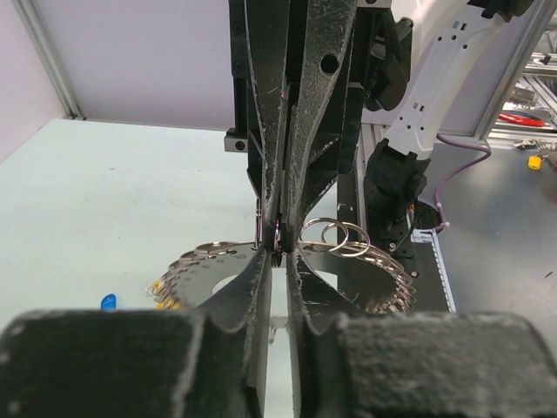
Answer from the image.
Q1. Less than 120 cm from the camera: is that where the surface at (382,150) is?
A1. Yep

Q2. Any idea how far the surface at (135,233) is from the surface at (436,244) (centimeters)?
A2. 51.3 cm

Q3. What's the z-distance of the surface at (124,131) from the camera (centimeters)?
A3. 79.9 cm

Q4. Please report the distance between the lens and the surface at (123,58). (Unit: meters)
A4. 0.786 m

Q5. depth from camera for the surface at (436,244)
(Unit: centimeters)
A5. 57.2 cm

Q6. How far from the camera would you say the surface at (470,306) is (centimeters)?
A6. 49.2 cm

